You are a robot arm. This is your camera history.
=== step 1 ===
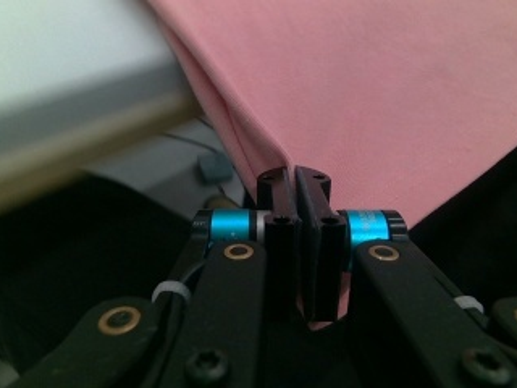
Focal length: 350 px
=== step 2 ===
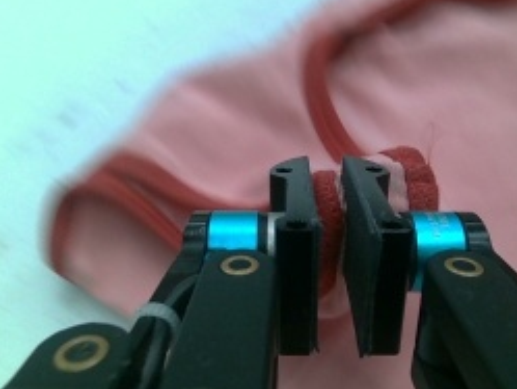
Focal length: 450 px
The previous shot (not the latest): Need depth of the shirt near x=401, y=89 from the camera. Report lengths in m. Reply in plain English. It's 0.168 meters away.
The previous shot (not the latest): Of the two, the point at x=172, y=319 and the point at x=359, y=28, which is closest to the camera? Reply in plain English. The point at x=172, y=319, by the look of it.
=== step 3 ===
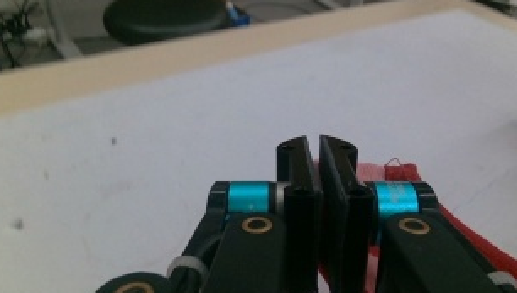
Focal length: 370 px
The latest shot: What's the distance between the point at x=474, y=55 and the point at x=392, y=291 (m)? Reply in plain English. Approximately 0.375 meters.
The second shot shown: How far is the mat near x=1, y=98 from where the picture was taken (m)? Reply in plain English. 0.244 meters or so.
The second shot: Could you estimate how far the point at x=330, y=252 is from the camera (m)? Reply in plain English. That's 0.103 meters.
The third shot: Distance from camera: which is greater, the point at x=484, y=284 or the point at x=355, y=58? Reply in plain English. The point at x=355, y=58 is deeper.
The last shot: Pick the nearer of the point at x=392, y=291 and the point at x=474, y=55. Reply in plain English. The point at x=392, y=291 is closer.
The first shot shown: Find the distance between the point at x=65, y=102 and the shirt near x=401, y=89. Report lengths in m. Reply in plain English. 0.144 meters or so.
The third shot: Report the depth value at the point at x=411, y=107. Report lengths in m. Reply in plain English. Looks like 0.283 meters.
